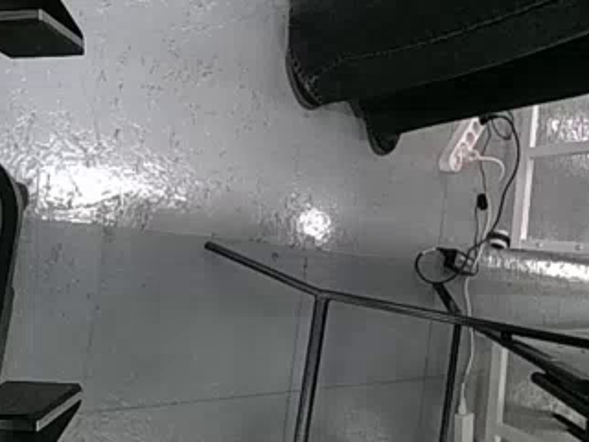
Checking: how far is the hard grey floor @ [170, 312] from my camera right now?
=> The distance from the camera to the hard grey floor @ [170, 312] is 27.4 inches.
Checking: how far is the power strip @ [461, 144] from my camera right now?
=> The distance from the camera to the power strip @ [461, 144] is 41.1 inches.
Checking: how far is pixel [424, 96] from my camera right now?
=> The distance from the camera to pixel [424, 96] is 31.5 inches.
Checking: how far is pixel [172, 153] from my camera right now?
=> The distance from the camera to pixel [172, 153] is 27.3 inches.
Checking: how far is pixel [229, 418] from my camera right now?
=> The distance from the camera to pixel [229, 418] is 29.9 inches.
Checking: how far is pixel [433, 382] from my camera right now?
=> The distance from the camera to pixel [433, 382] is 42.4 inches.
